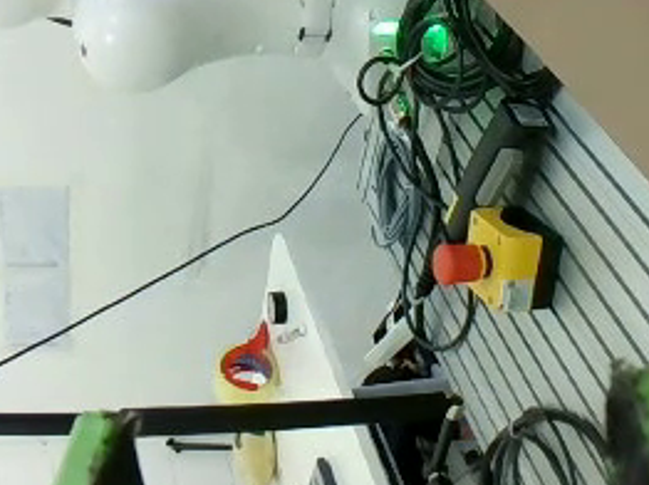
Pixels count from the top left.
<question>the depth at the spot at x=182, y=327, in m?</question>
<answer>1.577</answer>
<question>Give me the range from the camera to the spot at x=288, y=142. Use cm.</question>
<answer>136.4</answer>
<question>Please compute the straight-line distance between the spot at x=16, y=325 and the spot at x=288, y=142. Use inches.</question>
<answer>22.8</answer>
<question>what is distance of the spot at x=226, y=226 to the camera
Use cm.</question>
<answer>144.2</answer>
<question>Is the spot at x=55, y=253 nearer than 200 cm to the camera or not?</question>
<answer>Yes.</answer>
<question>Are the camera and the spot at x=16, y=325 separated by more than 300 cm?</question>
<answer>No.</answer>
